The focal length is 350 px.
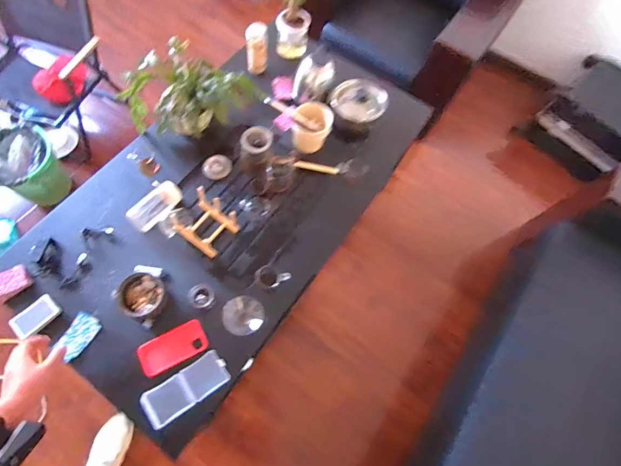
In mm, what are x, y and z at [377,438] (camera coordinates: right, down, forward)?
(310, 969, 1690)

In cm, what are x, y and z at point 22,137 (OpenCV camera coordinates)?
(-119.2, -39.4, 136.2)

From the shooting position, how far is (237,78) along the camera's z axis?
1034mm

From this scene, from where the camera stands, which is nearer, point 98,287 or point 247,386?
point 98,287

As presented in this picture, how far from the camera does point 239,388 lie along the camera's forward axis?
76.18 inches

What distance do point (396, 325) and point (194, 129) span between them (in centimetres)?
143.4

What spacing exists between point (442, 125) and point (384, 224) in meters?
0.818

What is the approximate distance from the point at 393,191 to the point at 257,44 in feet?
4.070

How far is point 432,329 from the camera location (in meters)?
1.838

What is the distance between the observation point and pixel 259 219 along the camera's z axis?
101.3cm

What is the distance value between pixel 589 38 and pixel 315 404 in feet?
7.720

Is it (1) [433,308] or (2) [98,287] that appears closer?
(2) [98,287]

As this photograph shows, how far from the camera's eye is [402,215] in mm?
2110

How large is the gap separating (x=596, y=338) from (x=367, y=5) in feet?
6.380

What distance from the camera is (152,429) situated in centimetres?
73.7

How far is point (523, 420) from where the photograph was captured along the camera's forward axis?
1.398m

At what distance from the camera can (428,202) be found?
6.822 ft

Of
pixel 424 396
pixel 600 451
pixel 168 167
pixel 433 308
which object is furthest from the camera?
pixel 433 308

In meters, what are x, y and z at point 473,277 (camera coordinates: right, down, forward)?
(0.824, 0.229, 1.869)

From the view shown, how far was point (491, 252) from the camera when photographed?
187.7 centimetres

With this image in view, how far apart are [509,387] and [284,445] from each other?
3.559ft

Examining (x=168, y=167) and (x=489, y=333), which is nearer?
(x=168, y=167)

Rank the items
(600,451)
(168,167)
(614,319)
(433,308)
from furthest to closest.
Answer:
(433,308), (614,319), (600,451), (168,167)
